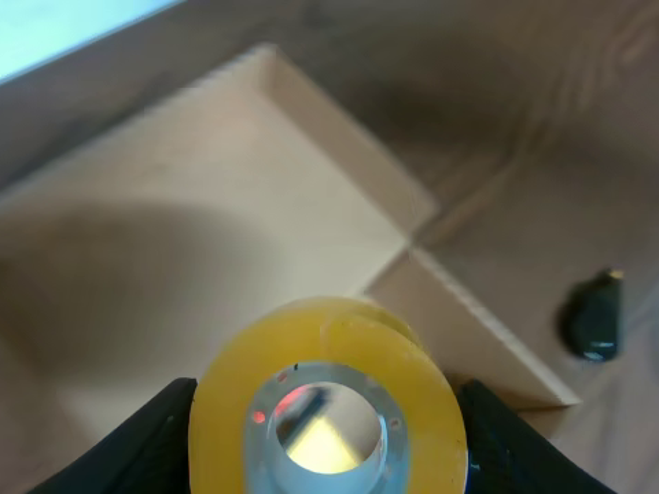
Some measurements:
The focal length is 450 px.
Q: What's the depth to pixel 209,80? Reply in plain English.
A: In camera coordinates, pixel 209,80 has a depth of 236 millimeters.
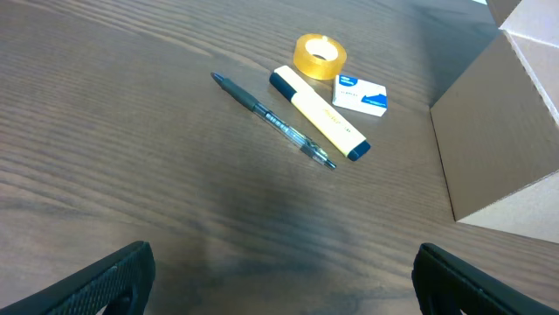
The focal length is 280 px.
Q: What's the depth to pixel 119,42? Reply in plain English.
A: In camera coordinates, pixel 119,42 has a depth of 272 millimeters.
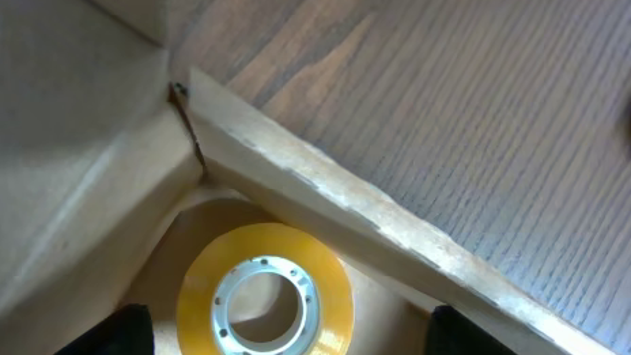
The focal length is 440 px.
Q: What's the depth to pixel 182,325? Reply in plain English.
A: In camera coordinates, pixel 182,325 has a depth of 129 millimeters.
